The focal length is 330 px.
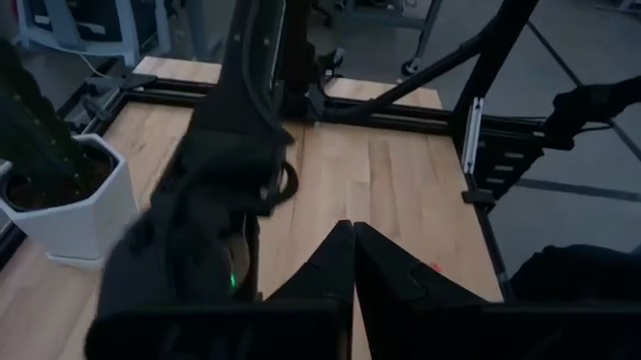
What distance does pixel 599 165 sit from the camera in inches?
86.06

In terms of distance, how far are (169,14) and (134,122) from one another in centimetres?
133.4

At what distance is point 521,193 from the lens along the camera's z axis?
1911mm

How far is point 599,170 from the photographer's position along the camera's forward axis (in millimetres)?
2152

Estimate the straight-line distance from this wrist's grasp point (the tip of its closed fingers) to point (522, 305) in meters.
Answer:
0.076

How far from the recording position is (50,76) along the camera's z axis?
2152 mm

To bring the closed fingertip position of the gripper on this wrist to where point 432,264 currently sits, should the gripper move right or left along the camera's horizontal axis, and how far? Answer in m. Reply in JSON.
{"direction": "right", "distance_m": 0.166}

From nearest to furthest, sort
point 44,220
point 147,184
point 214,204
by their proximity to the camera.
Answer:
1. point 214,204
2. point 44,220
3. point 147,184

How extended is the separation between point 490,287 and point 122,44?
5.729 ft

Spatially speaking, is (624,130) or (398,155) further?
(624,130)

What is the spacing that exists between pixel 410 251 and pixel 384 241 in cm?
47.5

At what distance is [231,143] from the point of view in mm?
224

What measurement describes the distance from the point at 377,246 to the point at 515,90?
3.029 m

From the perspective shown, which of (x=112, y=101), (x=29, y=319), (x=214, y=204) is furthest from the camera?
(x=112, y=101)

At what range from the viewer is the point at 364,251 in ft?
0.275

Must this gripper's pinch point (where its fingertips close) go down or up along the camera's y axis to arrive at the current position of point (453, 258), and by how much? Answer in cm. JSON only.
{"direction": "down", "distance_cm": 10.6}

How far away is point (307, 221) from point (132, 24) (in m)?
1.433

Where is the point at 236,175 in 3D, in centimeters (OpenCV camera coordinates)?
(-5.6, -0.5, 21.2)

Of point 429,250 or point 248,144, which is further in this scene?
point 429,250

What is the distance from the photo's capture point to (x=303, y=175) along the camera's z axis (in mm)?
622

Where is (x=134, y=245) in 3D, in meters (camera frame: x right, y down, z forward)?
(-0.086, 0.029, 0.148)

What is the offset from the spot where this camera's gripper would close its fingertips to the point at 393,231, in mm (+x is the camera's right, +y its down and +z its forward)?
(111, 64, 448)

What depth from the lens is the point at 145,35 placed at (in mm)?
1560

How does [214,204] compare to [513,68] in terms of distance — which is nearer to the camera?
[214,204]

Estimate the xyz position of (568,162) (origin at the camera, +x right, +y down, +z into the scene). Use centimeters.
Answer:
(165.0, -13.9, 215.3)

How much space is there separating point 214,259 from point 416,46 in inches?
122.23

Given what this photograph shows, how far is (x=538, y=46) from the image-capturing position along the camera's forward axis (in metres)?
3.193
